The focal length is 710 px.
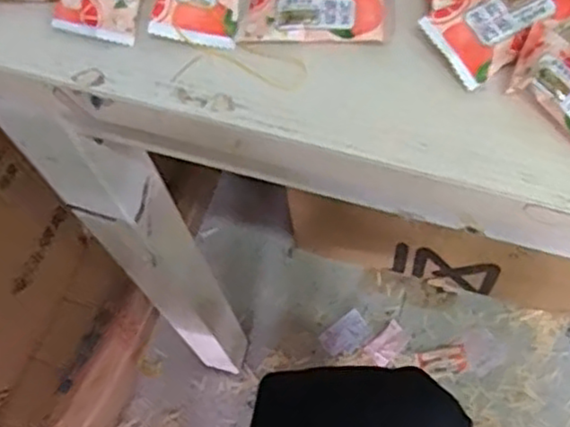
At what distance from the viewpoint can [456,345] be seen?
0.985 m

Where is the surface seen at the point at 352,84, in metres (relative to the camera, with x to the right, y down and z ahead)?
(0.031, -0.058, 0.320)

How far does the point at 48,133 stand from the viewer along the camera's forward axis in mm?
417

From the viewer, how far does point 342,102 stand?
31.7cm

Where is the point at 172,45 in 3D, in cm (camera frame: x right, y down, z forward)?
(-5.2, -7.9, 33.7)

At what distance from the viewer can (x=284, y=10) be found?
1.083 feet

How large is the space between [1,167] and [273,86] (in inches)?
14.52

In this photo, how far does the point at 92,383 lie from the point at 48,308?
99 millimetres

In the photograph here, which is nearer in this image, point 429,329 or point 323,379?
point 323,379

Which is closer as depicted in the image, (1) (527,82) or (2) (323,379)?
(1) (527,82)

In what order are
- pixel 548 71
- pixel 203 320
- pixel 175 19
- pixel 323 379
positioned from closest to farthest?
1. pixel 548 71
2. pixel 175 19
3. pixel 323 379
4. pixel 203 320

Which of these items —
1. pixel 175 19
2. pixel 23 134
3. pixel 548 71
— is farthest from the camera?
pixel 23 134

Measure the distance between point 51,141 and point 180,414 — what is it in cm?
63.9

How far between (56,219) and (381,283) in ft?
1.603

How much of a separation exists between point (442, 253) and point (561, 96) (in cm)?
65.3

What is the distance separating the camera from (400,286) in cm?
102.5

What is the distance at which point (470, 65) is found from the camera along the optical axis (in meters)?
0.315

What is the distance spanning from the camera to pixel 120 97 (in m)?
0.328

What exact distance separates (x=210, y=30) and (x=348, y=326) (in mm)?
728

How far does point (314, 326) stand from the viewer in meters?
1.009

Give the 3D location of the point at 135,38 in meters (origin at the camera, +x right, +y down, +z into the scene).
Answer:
(-0.070, -0.082, 0.339)

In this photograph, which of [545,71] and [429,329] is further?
[429,329]

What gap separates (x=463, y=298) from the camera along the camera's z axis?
1.009 metres
